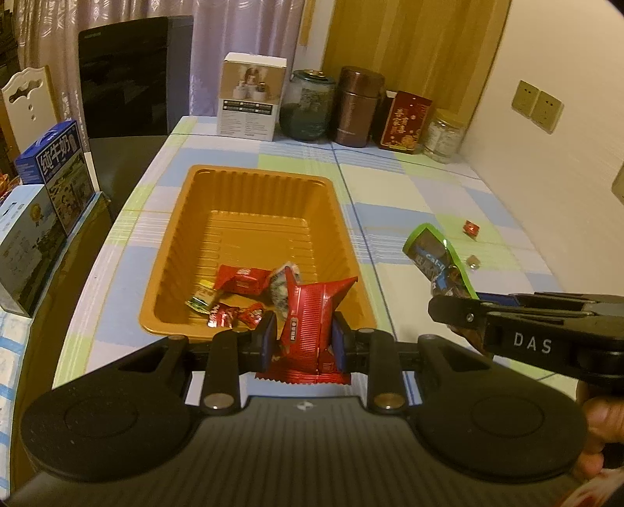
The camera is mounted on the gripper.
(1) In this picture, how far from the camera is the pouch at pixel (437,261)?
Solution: 7.6 inches
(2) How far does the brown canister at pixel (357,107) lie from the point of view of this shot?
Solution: 24.9 inches
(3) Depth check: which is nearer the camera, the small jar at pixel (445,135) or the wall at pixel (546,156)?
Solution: the wall
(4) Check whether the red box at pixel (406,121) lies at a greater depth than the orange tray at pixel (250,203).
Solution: yes
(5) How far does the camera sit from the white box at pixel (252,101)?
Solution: 22.4 inches
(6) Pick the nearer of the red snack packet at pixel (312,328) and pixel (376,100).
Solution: the red snack packet at pixel (312,328)
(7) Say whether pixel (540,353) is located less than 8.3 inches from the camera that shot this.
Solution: yes
